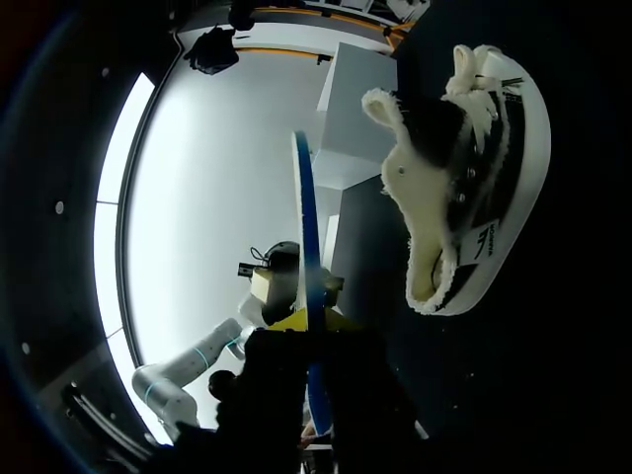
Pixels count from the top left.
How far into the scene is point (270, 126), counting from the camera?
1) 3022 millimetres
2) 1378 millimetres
2) 1378 millimetres
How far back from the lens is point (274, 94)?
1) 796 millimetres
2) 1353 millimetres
2) 1353 millimetres
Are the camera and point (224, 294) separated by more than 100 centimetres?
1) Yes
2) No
1) Yes
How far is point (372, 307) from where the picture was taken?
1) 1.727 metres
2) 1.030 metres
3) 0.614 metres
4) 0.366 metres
4) 0.366 metres
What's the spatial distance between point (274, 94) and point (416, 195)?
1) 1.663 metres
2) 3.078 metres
1) 1.663 metres
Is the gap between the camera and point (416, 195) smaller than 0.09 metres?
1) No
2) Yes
1) No
